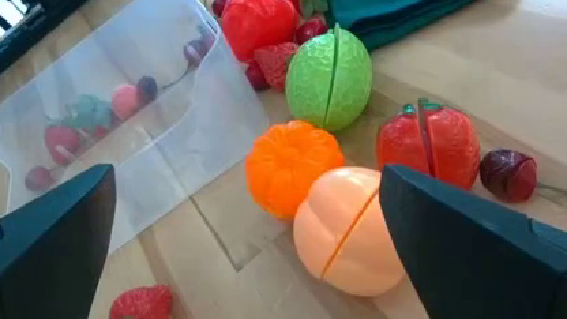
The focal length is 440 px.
Work out where to send the fingers, relative to themselves, to reach the red strawberry at (x=141, y=311).
left by 5.1cm, down by 11.9cm, forward by 7.7cm
How far off are the gripper fingertips from the orange ball at (x=295, y=154)?
11.9cm
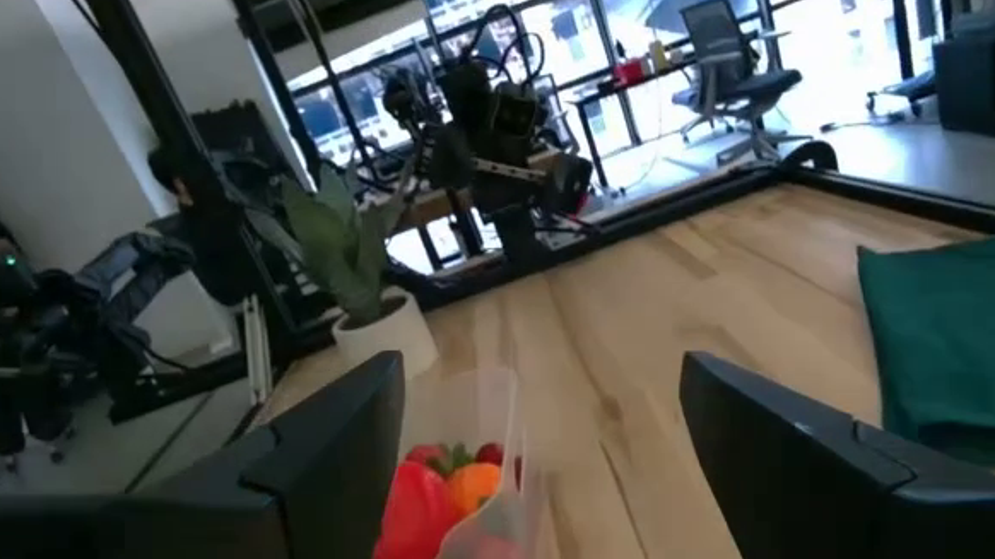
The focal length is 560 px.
How far off are the gripper fingertips from the dark green cloth at (x=958, y=298)?
40.2cm
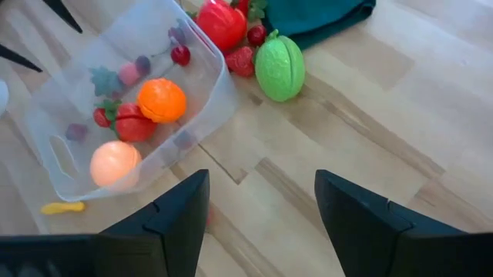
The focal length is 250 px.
How far off are the gripper fingertips from the dark green cloth at (x=306, y=20)?
23.9cm
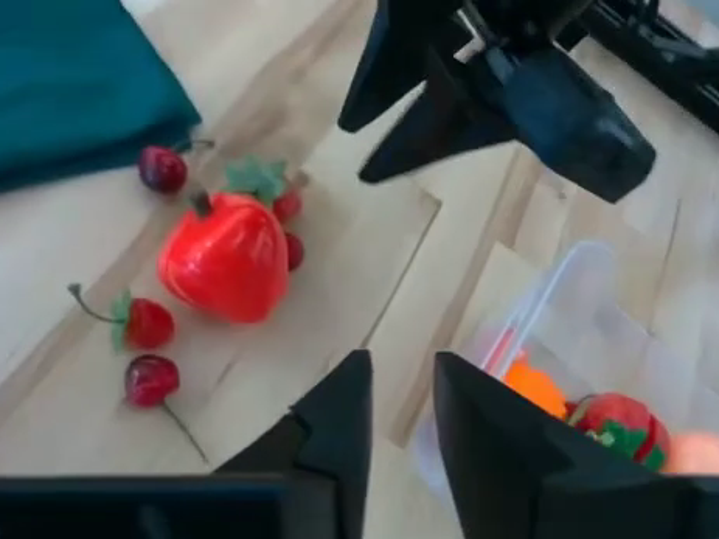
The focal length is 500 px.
How far off are the gripper fingertips from the strawberry at (x=142, y=320)?
15.8cm
